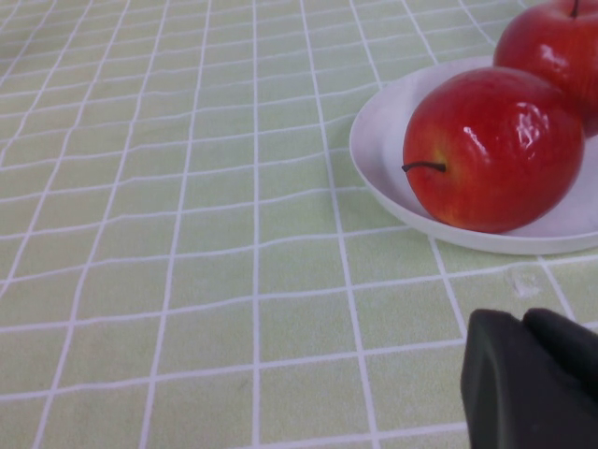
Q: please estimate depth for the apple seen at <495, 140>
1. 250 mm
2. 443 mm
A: 1. 250 mm
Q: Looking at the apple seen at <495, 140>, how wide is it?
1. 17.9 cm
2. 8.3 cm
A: 2. 8.3 cm
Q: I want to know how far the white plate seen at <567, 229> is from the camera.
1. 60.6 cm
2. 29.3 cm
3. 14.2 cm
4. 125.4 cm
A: 2. 29.3 cm
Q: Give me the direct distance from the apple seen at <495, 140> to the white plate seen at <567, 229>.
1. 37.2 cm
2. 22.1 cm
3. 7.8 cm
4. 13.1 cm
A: 3. 7.8 cm
